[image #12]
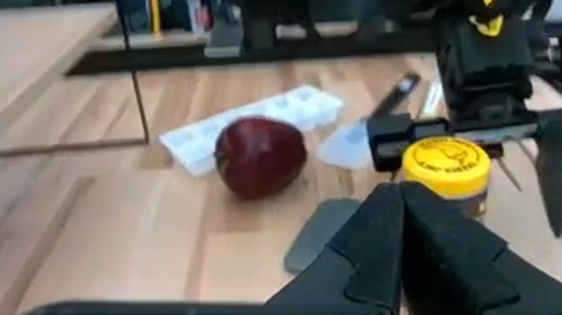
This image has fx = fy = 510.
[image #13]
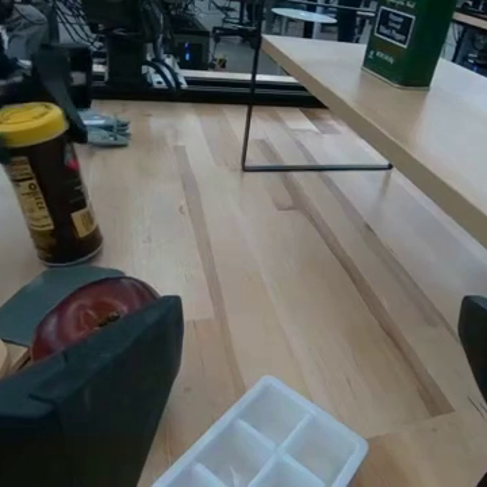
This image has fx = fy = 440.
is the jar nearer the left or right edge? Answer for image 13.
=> Left
